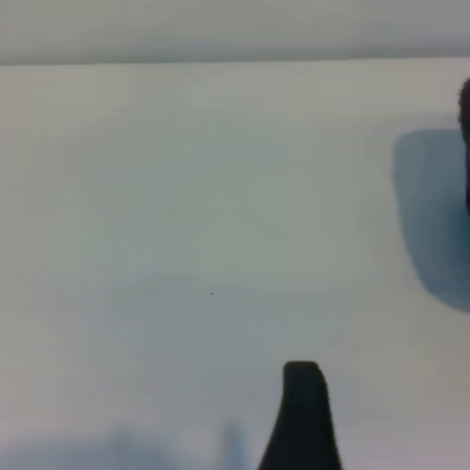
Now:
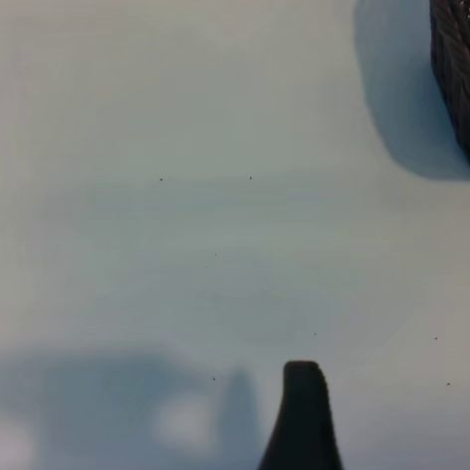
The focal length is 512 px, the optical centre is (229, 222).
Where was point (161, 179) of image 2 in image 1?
[206, 286]
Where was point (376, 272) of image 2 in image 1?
[406, 400]
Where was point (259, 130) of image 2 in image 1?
[300, 248]
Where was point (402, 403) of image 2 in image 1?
out of view
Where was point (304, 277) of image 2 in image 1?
[336, 397]
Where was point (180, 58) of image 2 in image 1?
[234, 176]
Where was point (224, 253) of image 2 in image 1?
[260, 364]
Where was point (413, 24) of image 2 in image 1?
[449, 163]
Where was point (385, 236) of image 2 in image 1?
[416, 365]
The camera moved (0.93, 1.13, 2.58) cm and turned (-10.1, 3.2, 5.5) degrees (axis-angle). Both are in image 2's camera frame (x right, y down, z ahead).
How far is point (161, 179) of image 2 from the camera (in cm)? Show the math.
In image 1: (206, 286)
Lens distortion: small
Without the rotation = (206, 286) rotated by (10.1, -3.2, -5.5) degrees = (179, 199)
Disparity in y = 199 - 179 = 20 px
Pixels from centre = 199 - 222 = -23 px
Depth = (focal length * move down - pixels from centre * move ahead) / disparity = (512 * 1.13 - (-23) * 2.58) / 20 = (578.56 - (-59.34)) / 20 = 637.9 / 20 = 31.9 cm
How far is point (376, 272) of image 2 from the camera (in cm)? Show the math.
In image 1: (406, 400)
Lens distortion: small
Without the rotation = (406, 400) rotated by (10.1, -3.2, -5.5) degrees = (379, 287)
Disparity in y = 287 - 272 = 15 px
Pixels from centre = 287 - 222 = 65 px
Depth = (focal length * move down - pixels from centre * move ahead) / disparity = (512 * 1.13 - 65 * 2.58) / 15 = (578.56 - 167.7) / 15 = 410.86 / 15 = 27.4 cm
